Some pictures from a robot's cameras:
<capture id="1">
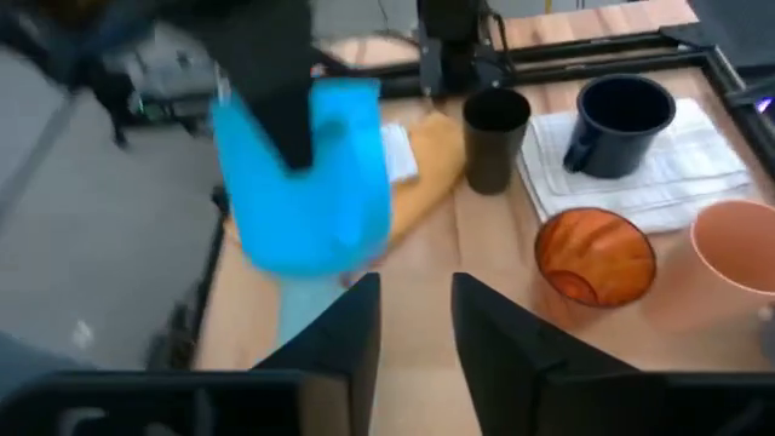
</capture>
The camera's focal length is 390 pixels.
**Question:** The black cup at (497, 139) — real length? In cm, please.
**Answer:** 13.4 cm

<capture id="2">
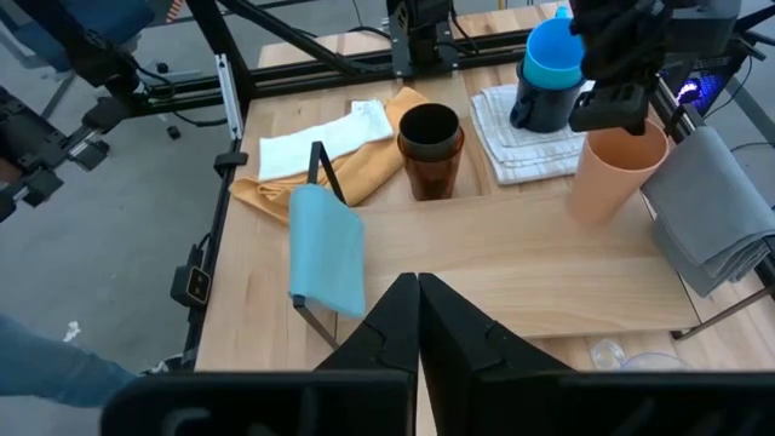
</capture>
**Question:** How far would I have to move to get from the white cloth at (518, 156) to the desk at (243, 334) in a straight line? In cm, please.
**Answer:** 48.1 cm

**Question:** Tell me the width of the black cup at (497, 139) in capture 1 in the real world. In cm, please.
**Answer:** 6.1 cm

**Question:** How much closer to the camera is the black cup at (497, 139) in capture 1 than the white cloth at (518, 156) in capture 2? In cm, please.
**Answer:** 17.8 cm

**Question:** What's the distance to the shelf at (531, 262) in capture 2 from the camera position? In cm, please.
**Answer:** 48.9 cm

